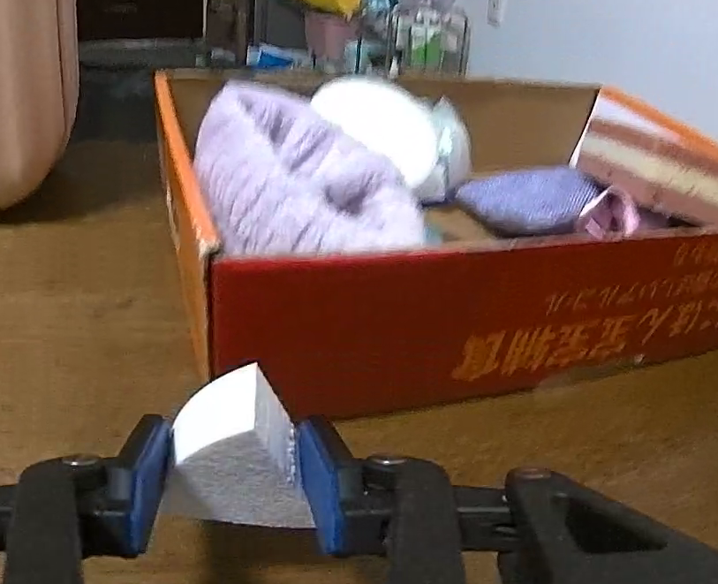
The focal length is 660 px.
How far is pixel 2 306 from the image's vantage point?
0.27 metres

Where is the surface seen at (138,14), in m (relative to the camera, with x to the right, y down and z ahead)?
(-1.493, -1.956, 4.160)

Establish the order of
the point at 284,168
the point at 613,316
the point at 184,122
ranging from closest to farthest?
the point at 284,168 → the point at 613,316 → the point at 184,122

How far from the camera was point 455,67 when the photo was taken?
1950 mm

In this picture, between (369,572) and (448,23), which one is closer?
(369,572)

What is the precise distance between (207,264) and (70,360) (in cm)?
9.7

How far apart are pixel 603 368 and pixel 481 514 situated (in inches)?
7.87

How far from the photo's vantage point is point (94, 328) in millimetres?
263

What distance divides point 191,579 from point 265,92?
17.0cm

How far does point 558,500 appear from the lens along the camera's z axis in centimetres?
9.6

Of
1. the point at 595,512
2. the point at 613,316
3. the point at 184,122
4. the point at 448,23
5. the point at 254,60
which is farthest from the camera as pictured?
the point at 254,60

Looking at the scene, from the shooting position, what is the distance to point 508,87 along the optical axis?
1.444 ft

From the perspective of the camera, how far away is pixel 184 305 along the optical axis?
0.28 meters

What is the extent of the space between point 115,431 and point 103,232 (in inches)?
6.05

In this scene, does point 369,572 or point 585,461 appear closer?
point 369,572

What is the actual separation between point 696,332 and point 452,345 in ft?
0.46

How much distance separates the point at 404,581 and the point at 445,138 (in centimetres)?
33.6

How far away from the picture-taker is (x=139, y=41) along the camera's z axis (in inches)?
167.95

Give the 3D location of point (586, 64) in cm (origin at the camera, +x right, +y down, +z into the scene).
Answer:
(51.6, -48.4, 133.4)

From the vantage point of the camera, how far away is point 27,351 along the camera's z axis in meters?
0.24

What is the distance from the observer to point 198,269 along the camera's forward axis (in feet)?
0.65

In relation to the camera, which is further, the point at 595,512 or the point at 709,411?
the point at 709,411

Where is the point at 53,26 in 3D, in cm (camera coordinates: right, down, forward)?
(-15.9, -14.4, 30.6)
